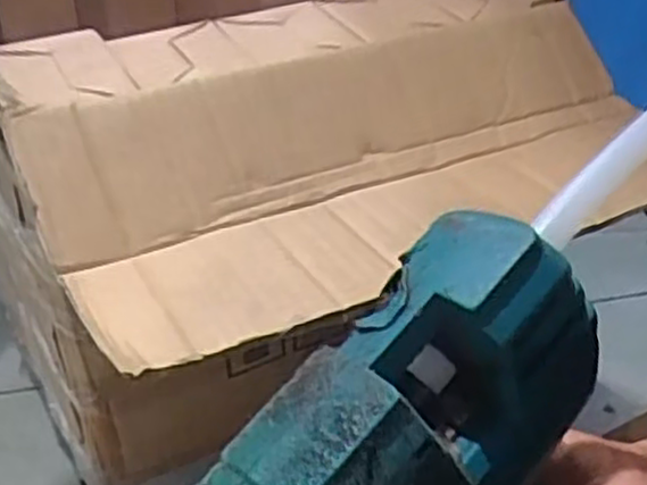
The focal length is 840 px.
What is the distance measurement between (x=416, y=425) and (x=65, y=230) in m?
0.283

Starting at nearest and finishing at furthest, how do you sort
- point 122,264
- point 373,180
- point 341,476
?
point 341,476 → point 122,264 → point 373,180

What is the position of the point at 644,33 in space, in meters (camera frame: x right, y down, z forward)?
(0.419, -0.273, 1.103)

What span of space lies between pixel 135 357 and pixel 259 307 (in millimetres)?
62

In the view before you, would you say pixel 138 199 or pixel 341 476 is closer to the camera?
pixel 341 476

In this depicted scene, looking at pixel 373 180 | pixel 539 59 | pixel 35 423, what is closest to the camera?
pixel 373 180

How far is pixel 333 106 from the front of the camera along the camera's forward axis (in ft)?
1.656

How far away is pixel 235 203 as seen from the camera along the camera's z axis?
466mm

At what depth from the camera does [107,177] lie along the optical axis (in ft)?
1.475

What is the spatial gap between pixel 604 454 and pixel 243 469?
0.124 m

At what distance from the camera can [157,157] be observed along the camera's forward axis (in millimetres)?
463

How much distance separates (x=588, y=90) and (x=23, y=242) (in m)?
0.381

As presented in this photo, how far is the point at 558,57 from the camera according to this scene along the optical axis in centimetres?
57.3

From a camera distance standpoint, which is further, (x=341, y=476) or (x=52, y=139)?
(x=52, y=139)

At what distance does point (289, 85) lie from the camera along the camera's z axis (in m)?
0.497

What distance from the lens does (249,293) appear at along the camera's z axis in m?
0.398

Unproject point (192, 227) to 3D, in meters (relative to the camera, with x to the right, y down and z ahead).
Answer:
(-0.069, -0.008, 0.453)

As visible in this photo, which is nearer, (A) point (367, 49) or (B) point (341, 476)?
(B) point (341, 476)

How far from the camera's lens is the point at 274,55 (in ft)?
1.829

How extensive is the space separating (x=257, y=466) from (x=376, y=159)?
32.8 centimetres

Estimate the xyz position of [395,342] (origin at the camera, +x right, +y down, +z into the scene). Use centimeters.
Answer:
(1.7, 2.4, 20.2)

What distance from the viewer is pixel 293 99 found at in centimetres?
49.5

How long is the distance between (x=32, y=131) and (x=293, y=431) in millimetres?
304
